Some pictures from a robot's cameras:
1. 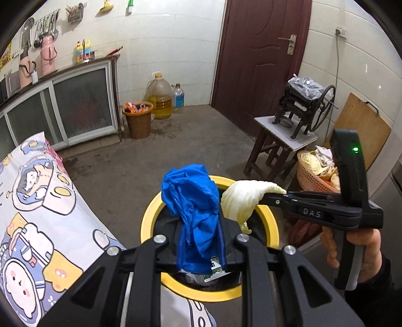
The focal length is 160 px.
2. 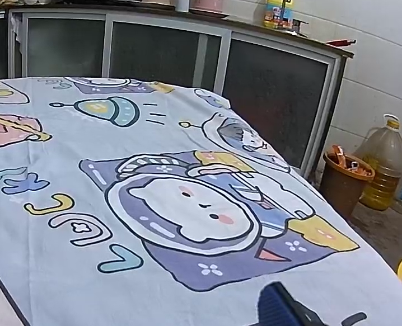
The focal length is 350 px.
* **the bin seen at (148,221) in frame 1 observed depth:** 27 centimetres
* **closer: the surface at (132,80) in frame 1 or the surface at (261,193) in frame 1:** The surface at (261,193) in frame 1
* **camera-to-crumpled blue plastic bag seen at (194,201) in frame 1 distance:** 10 centimetres
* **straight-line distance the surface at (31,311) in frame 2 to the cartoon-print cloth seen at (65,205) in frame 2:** 15 centimetres
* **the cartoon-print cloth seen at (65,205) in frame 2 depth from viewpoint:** 33 centimetres
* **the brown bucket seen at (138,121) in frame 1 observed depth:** 114 centimetres
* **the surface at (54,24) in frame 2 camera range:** 164 centimetres
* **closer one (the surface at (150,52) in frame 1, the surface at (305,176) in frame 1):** The surface at (305,176) in frame 1
